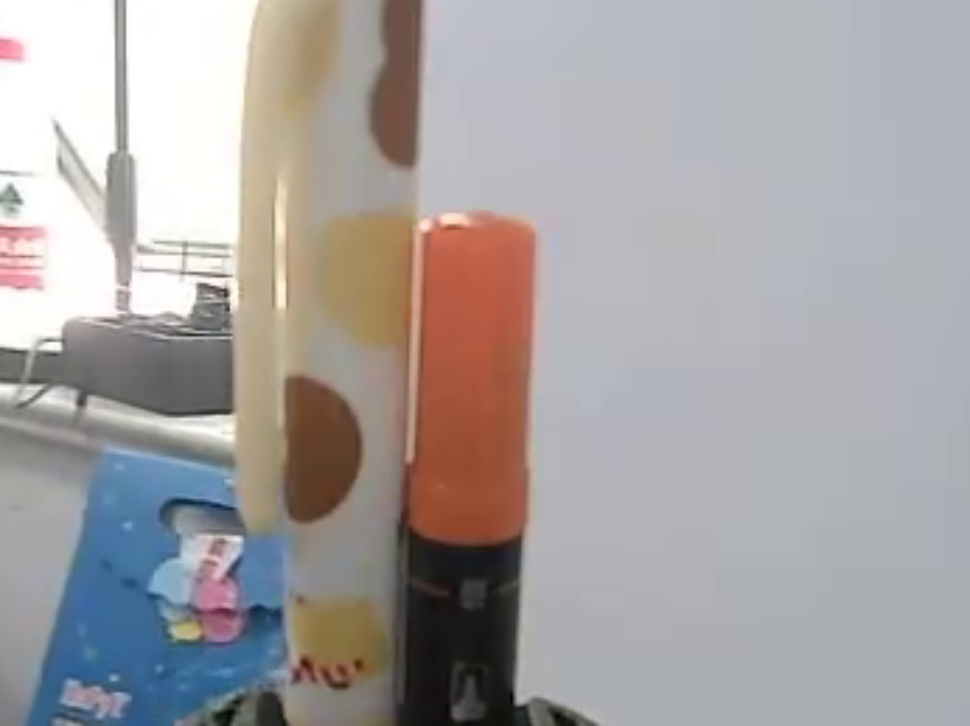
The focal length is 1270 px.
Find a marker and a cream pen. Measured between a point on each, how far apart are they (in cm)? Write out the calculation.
Marker: at (461, 651), depth ≈ 11.8 cm
Cream pen: at (337, 483), depth ≈ 11.4 cm
Gap in the image plane ≈ 1.9 cm
Depth gap = 11.8 − 11.4 = 0.4 cm
Straight-line distance = √(gap in the image plane² + depth gap²) = √(1.9² + 0.4²) = 1.9 cm
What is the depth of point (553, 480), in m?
0.63
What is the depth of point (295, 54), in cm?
10.5
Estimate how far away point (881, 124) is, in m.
0.51
